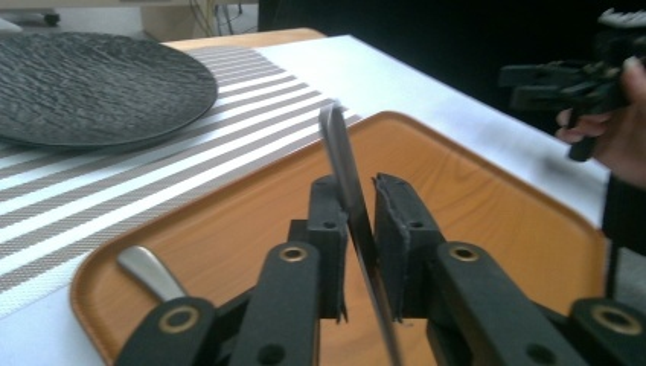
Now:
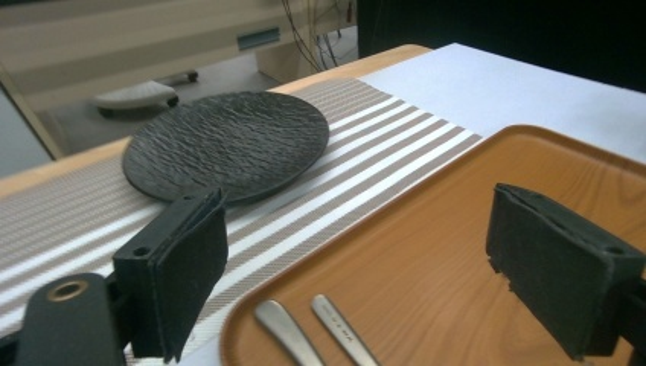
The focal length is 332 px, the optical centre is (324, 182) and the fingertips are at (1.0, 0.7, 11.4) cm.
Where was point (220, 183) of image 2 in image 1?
[83, 128]
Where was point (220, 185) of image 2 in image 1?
[83, 129]
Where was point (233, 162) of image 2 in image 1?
[103, 108]
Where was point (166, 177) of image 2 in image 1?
[6, 113]
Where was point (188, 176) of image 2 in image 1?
[38, 115]
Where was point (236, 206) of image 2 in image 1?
[104, 155]
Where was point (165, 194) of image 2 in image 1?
[3, 130]
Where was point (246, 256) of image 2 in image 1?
[113, 205]
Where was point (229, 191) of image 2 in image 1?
[94, 136]
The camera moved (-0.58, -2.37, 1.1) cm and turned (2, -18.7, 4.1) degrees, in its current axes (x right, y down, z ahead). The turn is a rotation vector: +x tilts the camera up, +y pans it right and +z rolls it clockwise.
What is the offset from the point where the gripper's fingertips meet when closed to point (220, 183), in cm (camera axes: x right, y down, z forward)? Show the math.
In image 1: (83, 128)
Lens distortion: small
With the camera's turn undone = (83, 128) rotated by (-2, 18.7, -4.1) degrees = (219, 158)
Parallax in y = 158 − 183 = -25 px
Pixels from centre = 158 − 182 = -24 px
Depth = (focal length × move down − pixels from centre × move ahead) ÷ parallax = (332 × (-2.37) − (-24) × 1.1) ÷ (-25) = (-786.84 − (-26.4)) ÷ (-25) = -760.44 ÷ (-25) = 30.4 cm
Right of the camera = (x − centre x) × depth ÷ focal length = (220 − 324) × 30.4 ÷ 332 = -9.5 cm
Down from the camera = (y − centre y) × depth ÷ focal length = (183 − 182) × 30.4 ÷ 332 = 0.1 cm
Offset = (right, down, depth) − fingertips = (-9.5, 0.1, 30.4) − (1.0, 0.7, 11.4) = (-10.5, -0.6, 19.0) cm
Between the fingers? no
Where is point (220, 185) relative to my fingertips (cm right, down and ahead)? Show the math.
In image 1: (83, 129)
Lens distortion: small
With the camera's turn undone = (83, 129) rotated by (-2, 18.7, -4.1) degrees = (219, 159)
Parallax in y = 159 − 185 = -26 px
Pixels from centre = 159 − 182 = -23 px
Depth = (focal length × move down − pixels from centre × move ahead) ÷ parallax = (332 × (-2.37) − (-23) × 1.1) ÷ (-26) = (-786.84 − (-25.3)) ÷ (-26) = -761.54 ÷ (-26) = 29.3 cm
Right of the camera = (x − centre x) × depth ÷ focal length = (220 − 324) × 29.3 ÷ 332 = -9.2 cm
Down from the camera = (y − centre y) × depth ÷ focal length = (185 − 182) × 29.3 ÷ 332 = 0.3 cm
Offset = (right, down, depth) − fingertips = (-9.2, 0.3, 29.3) − (1.0, 0.7, 11.4) = (-10.2, -0.4, 17.9) cm
Between the fingers? no
